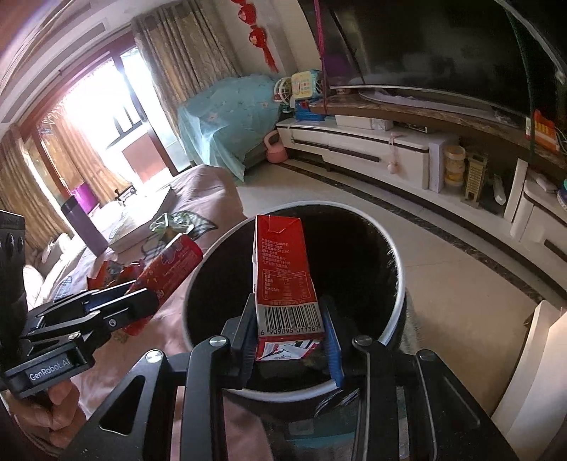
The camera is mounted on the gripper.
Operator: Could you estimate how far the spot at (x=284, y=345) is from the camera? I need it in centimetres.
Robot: ~9.7 centimetres
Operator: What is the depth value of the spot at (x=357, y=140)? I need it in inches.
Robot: ~36.5 inches
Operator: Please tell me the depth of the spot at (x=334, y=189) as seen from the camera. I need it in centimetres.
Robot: ~116.4 centimetres
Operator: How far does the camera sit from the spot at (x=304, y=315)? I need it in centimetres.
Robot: ~10.2 centimetres
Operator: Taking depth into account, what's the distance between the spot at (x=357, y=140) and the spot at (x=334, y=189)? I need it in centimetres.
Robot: ~31.2 centimetres
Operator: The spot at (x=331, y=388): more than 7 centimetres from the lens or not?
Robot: yep
